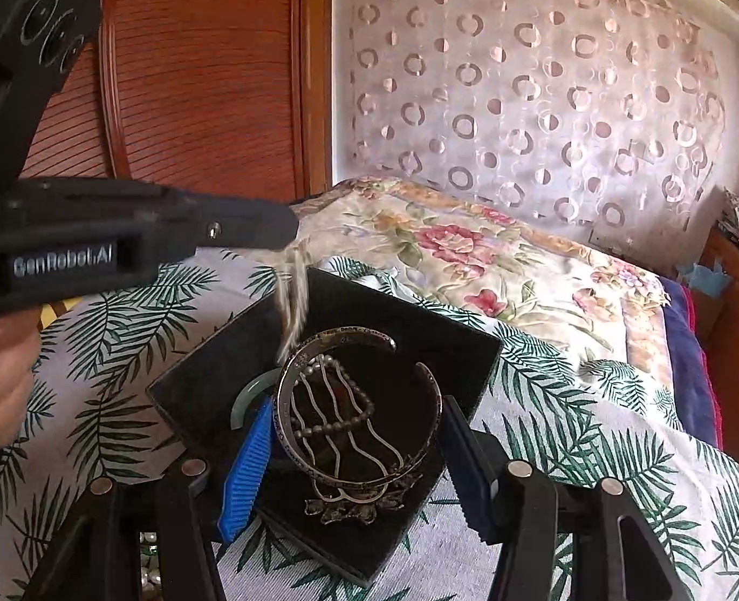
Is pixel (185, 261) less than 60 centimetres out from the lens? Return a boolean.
True
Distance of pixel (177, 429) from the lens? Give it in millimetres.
114
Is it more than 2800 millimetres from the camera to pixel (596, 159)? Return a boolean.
False
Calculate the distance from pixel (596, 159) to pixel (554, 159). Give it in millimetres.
248
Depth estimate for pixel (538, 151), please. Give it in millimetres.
1520
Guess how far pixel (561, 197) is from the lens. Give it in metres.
1.577
